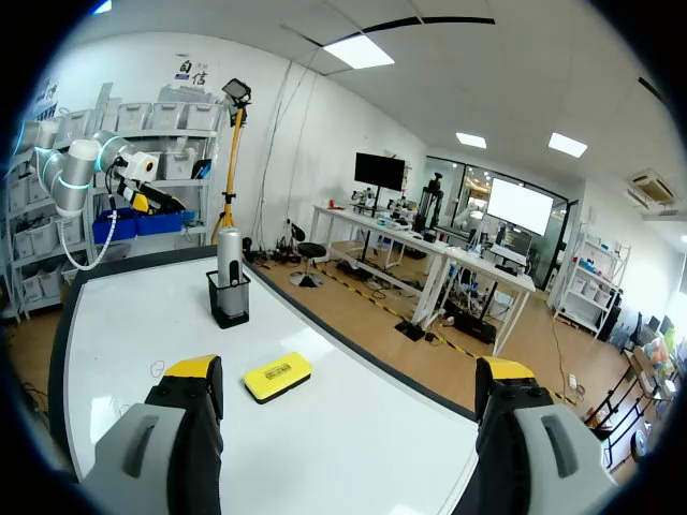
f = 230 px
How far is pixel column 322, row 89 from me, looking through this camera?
The camera is 254.9 centimeters from pixel column 322, row 89.
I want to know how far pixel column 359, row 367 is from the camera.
Looks like 38.8 centimeters.
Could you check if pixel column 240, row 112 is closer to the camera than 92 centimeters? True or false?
false
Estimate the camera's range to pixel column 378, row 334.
Roughly 177.5 centimeters.
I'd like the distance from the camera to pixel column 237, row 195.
It's roughly 232.9 centimeters from the lens.
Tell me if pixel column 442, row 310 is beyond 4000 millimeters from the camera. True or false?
false
